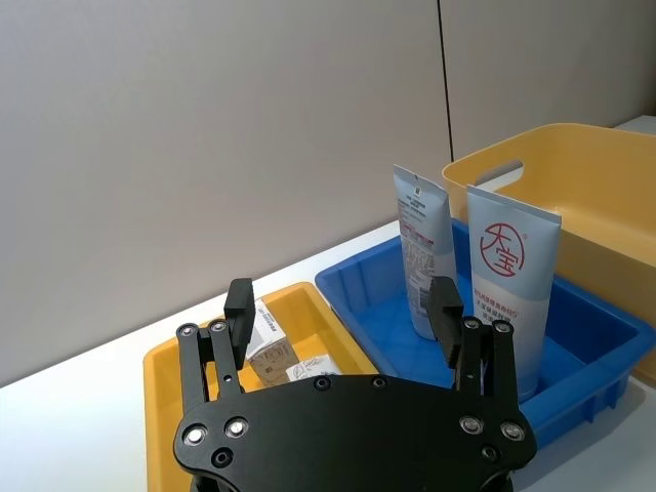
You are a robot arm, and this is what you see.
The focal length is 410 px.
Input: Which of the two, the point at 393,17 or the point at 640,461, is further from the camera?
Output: The point at 393,17.
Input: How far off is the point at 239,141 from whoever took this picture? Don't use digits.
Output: Four hundred sixty-eight millimetres.
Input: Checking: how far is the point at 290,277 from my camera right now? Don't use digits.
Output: Five hundred seventy-one millimetres.
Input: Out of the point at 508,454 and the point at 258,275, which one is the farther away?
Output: The point at 258,275.
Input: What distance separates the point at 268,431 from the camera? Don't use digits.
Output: One hundred one millimetres.
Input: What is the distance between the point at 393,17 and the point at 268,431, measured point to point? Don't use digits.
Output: Five hundred two millimetres.
